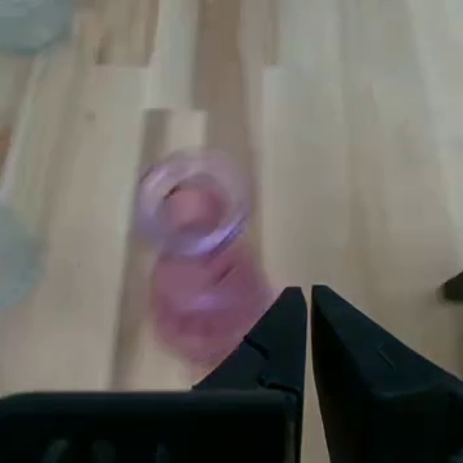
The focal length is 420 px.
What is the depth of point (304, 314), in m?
0.086
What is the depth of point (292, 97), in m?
0.324
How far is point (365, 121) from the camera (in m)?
0.321
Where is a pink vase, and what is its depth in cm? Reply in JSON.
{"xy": [196, 192], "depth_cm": 12.9}
